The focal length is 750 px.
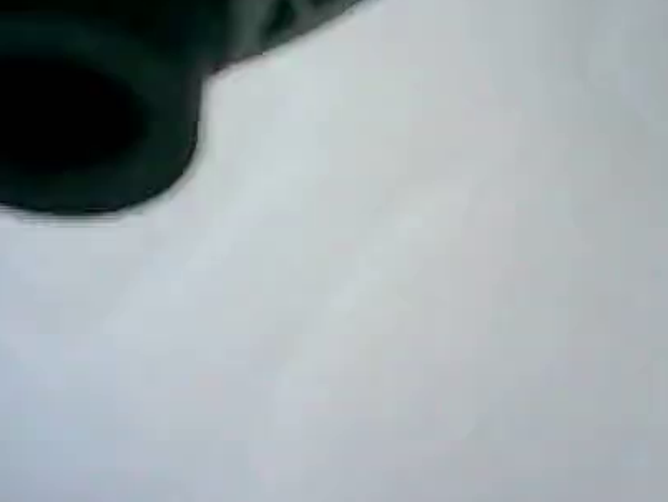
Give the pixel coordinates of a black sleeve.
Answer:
(45, 115)

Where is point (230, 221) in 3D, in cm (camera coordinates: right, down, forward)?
(-2.8, -0.8, 21.1)

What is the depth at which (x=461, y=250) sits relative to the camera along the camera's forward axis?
0.682 ft

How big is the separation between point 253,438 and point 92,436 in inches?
1.91

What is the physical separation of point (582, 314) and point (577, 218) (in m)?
0.029

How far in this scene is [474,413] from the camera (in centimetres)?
22.3

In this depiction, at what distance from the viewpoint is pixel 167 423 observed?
0.232 meters

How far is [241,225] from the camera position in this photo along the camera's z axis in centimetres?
21.1

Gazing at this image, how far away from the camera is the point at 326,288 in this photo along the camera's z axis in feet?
0.703

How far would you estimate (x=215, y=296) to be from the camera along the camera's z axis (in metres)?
0.218

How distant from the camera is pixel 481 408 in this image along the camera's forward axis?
22.2cm

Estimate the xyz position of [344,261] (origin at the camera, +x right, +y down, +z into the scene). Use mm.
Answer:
(3, 3, 212)

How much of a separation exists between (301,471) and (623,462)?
0.326ft

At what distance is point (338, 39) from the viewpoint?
19.3cm

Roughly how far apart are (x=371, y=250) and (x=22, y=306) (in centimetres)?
10.1
